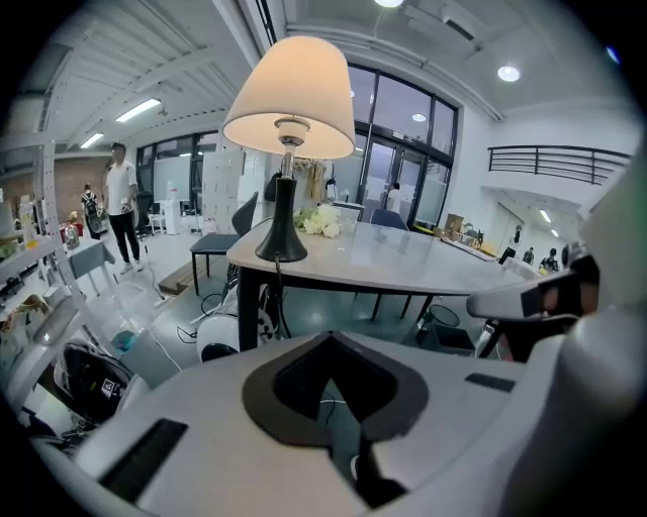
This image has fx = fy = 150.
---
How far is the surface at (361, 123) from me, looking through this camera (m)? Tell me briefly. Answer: About 2.802 m from the camera.
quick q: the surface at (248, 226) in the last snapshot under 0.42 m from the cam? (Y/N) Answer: N
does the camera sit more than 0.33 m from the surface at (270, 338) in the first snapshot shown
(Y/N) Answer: Y
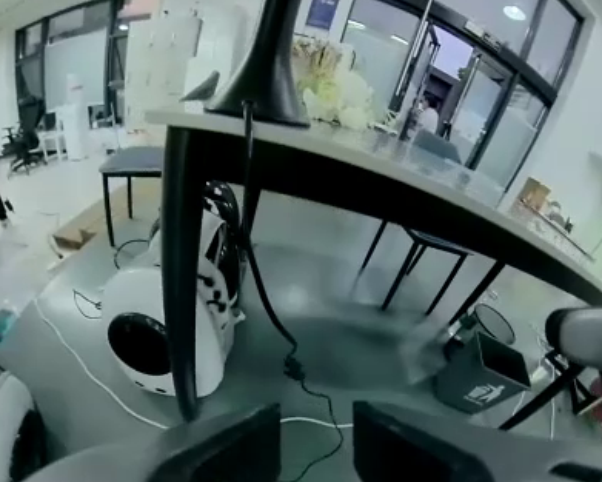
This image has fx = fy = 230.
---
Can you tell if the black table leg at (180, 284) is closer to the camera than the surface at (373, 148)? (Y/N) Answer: N
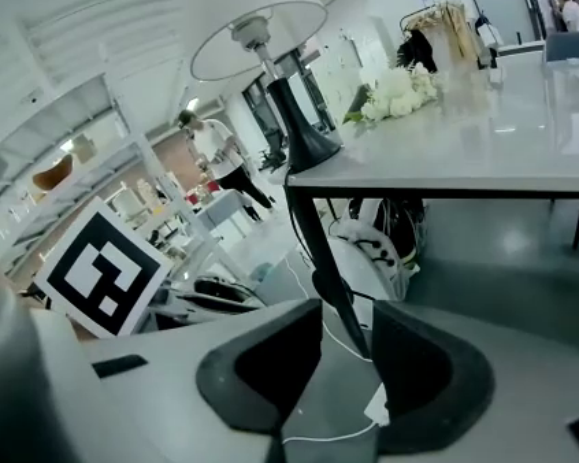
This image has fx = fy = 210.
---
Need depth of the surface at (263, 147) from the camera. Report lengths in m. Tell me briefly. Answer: About 5.179 m from the camera.
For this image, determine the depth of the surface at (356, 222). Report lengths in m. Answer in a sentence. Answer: I'd estimate 0.712 m.
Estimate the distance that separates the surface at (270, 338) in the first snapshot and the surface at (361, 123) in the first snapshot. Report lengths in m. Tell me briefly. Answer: About 4.218 m apart.
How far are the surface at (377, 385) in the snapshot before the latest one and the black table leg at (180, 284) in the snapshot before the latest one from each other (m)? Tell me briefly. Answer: Approximately 0.809 m.
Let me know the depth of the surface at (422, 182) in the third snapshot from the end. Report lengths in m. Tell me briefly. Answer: 3.357 m or so.
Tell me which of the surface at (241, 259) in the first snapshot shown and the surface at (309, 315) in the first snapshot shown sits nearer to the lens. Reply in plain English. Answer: Going with the surface at (241, 259) in the first snapshot shown.
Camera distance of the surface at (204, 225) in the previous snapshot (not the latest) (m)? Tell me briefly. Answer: About 0.614 m from the camera.
